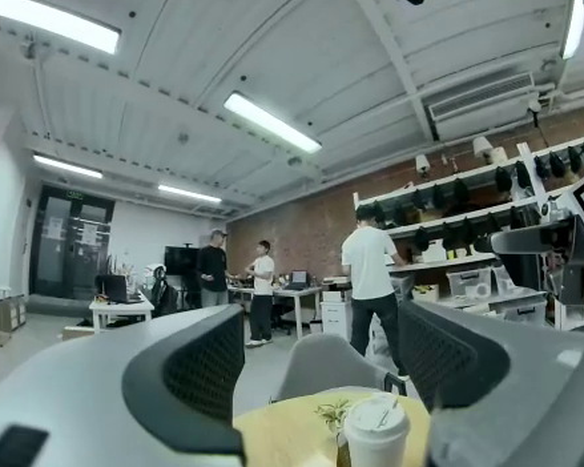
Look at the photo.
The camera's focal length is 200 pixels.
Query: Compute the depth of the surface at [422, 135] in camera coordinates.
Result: Somewhere near 2489 millimeters.
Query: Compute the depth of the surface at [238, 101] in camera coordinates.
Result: Somewhere near 1576 millimeters.
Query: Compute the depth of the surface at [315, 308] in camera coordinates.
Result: Somewhere near 3564 millimeters.
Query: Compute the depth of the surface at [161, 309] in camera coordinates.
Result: Somewhere near 2253 millimeters.
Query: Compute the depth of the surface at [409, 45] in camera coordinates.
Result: Somewhere near 1169 millimeters.
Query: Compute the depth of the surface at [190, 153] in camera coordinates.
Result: Somewhere near 3072 millimeters.
